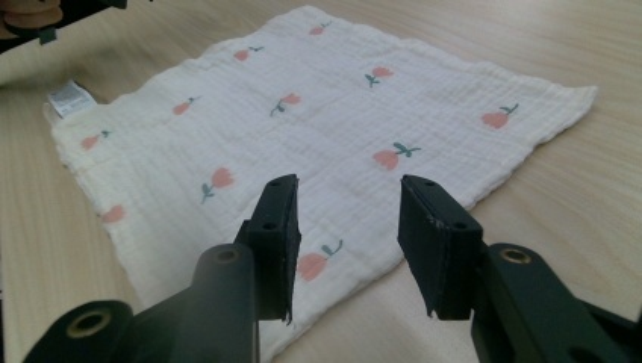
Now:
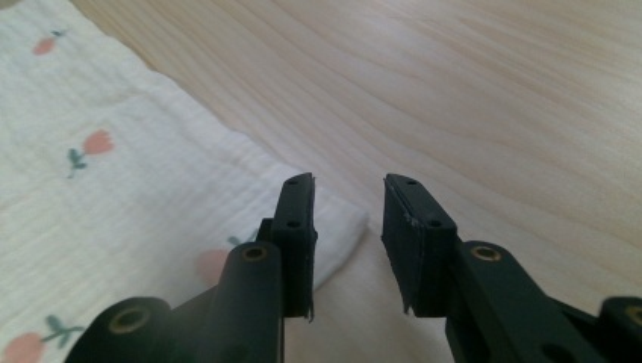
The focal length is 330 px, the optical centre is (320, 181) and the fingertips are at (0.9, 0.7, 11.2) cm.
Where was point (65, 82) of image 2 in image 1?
[341, 46]
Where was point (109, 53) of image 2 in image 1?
[370, 31]
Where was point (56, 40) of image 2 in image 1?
[324, 28]
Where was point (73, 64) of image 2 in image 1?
[345, 37]
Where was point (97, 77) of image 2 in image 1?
[365, 43]
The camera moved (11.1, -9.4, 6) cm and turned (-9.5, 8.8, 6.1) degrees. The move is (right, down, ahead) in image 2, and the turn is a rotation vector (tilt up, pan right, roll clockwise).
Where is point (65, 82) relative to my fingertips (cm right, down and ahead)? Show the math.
In image 1: (341, 46)
Lens distortion: small
With the camera's turn undone = (341, 46) rotated by (9.5, -8.8, -6.1) degrees = (271, -23)
Shift in x = 271 − 65 = 206 px
Pixels from centre = 271 − 320 = -49 px
Depth = (focal length × move right − pixels from centre × move ahead) / shift = (330 × 11.1 − (-49) × 6) / 206 = (3663 − (-294)) / 206 = 3957 / 206 = 19.2 cm
Right of the camera ≈ -15.0 cm
Down from the camera ≈ -5.8 cm
Offset = (right, down, depth) − fingertips = (-15.0, -5.8, 19.2) − (0.9, 0.7, 11.2) = (-15.9, -6.5, 8.0) cm
Would the fingertips close on that exact spot? no
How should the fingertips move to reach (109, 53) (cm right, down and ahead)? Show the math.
In image 1: (370, 31)
Lens distortion: small
With the camera's turn undone = (370, 31) rotated by (9.5, -8.8, -6.1) degrees = (301, -42)
Shift in x = 301 − 109 = 192 px
Pixels from centre = 301 − 320 = -19 px
Depth = (focal length × move right − pixels from centre × move ahead) / shift = (330 × 11.1 − (-19) × 6) / 192 = (3663 − (-114)) / 192 = 3777 / 192 = 19.7 cm
Right of the camera = (x − centre x) × depth / focal length = (109 − 320) × 19.7 / 330 = -12.6 cm
Down from the camera = (y − centre y) × depth / focal length = (53 − 181) × 19.7 / 330 = -7.6 cm
Offset = (right, down, depth) − fingertips = (-12.6, -7.6, 19.7) − (0.9, 0.7, 11.2) = (-13.5, -8.3, 8.5) cm
Would the fingertips close on that exact spot? no
